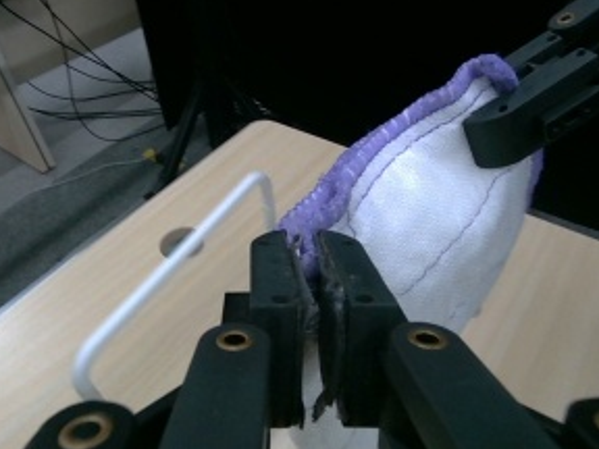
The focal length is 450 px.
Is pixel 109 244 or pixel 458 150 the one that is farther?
pixel 109 244

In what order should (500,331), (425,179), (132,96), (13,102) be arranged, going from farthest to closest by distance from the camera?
(132,96) > (13,102) > (500,331) > (425,179)

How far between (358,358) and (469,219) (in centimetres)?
9.2

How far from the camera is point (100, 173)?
1.584 m

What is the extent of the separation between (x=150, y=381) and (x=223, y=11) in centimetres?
121.8

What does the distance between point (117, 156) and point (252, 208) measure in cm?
130.7

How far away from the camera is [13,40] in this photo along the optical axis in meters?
1.345

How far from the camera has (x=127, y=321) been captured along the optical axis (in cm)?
41.5

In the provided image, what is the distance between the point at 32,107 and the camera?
6.193 feet

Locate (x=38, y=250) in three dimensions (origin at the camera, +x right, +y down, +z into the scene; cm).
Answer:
(-80.2, 8.0, 132.5)

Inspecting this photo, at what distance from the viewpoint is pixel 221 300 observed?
1.423 ft

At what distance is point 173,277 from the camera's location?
0.456 m

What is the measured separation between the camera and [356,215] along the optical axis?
0.415ft

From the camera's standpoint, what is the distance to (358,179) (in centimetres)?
13.0

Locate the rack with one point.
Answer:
(169, 269)

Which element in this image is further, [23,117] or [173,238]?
[23,117]

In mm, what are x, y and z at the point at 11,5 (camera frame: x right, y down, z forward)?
(-864, -659, 1299)

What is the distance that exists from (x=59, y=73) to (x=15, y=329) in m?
2.065
